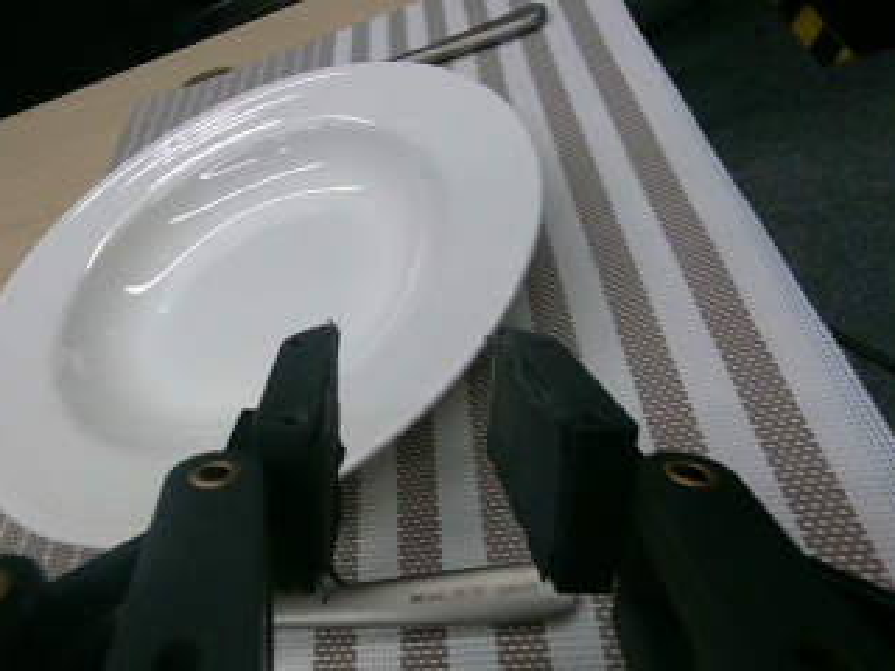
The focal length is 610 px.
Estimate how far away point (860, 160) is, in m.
0.942
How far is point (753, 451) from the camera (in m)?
0.143
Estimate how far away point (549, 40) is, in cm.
28.8
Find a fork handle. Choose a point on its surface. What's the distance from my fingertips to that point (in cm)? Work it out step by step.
Where the fingertips would meet: pixel (410, 370), depth ≈ 11.2 cm
Fork handle: pixel (429, 599), depth ≈ 14.4 cm
Ahead = object depth - fingertip depth = 14.4 - 11.2 = 3.2 cm
Right of the fingertips ≈ 0.7 cm
Down from the fingertips ≈ 5.6 cm
Straight-line distance = √(ahead² + right² + down²) = √(3.2² + 0.7² + 5.6²) = 6.5 cm
